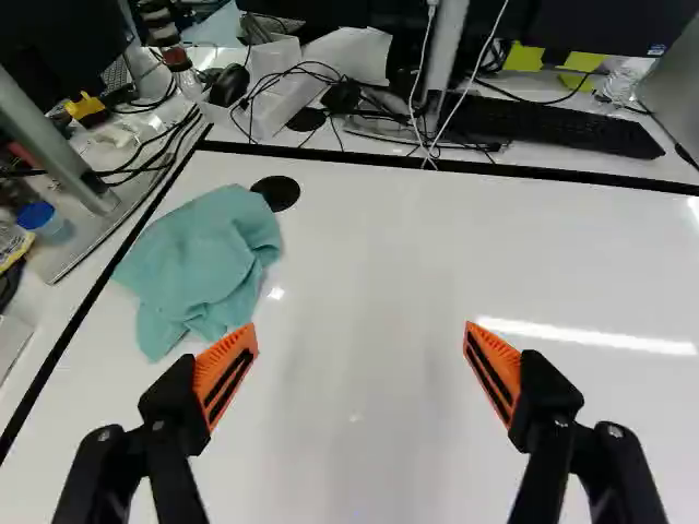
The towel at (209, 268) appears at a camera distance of 0.326 m.
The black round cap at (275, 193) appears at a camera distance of 0.451 m.
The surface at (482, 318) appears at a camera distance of 0.342 m.
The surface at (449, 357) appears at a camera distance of 0.316 m.
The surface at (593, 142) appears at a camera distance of 0.500 m.
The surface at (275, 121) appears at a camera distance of 0.515 m.
